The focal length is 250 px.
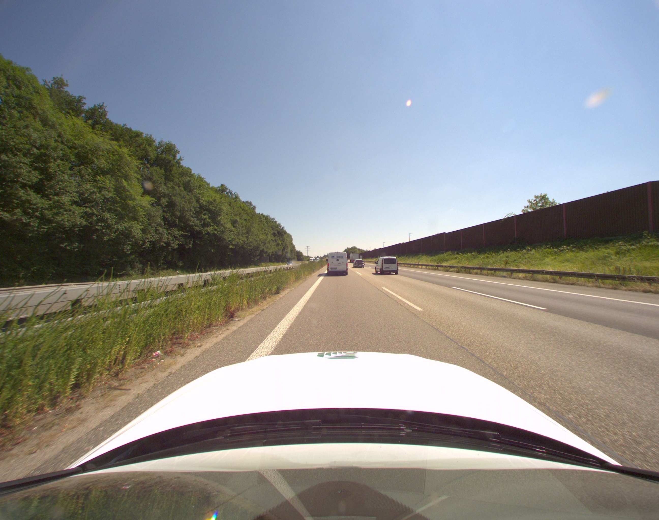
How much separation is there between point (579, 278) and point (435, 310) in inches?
505

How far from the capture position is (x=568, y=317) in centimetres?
626

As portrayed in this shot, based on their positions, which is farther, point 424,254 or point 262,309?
point 424,254

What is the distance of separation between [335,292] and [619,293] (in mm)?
11900

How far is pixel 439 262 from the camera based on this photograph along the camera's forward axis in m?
39.4

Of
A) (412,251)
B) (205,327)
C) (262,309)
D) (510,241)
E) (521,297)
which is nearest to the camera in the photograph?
(205,327)

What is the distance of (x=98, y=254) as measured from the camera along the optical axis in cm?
2665

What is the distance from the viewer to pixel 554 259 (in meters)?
20.2

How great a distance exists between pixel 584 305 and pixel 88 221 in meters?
33.9

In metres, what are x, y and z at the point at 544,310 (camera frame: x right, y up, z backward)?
(6.02, -1.48, -7.03)

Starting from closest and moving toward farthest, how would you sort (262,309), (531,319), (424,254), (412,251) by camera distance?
(531,319), (262,309), (424,254), (412,251)

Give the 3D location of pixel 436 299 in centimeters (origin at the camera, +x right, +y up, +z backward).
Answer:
(380, -152, -917)

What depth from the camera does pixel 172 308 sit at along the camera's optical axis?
15.2ft

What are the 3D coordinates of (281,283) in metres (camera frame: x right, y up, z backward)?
(-2.45, -1.13, -11.45)

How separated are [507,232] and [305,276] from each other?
25620 millimetres

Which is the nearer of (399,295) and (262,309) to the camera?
(262,309)

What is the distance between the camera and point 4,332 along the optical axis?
2.71 meters

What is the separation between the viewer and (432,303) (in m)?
8.42

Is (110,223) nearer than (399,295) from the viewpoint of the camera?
No

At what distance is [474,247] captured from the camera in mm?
37402

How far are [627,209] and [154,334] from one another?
28.5 meters

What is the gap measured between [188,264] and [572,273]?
49712mm

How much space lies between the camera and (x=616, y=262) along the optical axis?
599 inches
